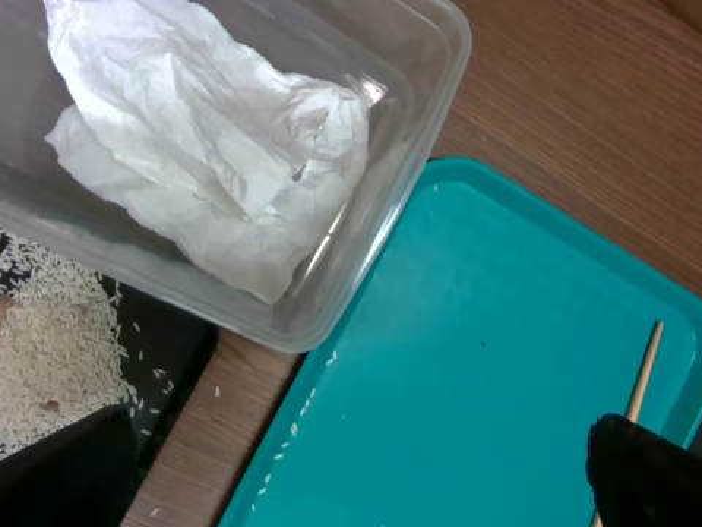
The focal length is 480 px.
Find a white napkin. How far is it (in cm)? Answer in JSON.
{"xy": [214, 141], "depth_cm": 24.9}
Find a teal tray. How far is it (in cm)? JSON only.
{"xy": [477, 357], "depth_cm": 34.9}
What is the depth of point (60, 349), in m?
0.292
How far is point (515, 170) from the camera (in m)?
0.352
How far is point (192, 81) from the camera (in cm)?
25.3
